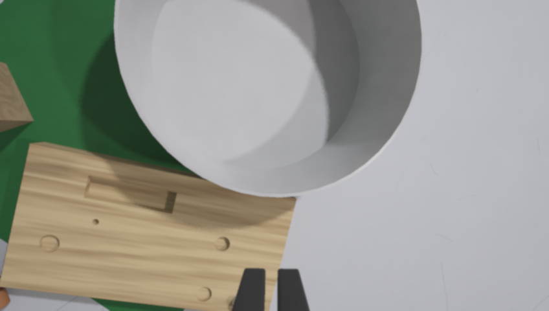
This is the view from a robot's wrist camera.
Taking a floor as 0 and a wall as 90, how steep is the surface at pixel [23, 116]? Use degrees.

About 90 degrees.

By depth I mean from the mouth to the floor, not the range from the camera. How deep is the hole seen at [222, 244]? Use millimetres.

About 5 millimeters.

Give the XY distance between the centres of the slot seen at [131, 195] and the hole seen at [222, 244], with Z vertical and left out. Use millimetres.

About 80 millimeters.

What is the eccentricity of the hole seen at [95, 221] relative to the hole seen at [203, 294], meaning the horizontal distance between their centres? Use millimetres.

About 101 millimeters.

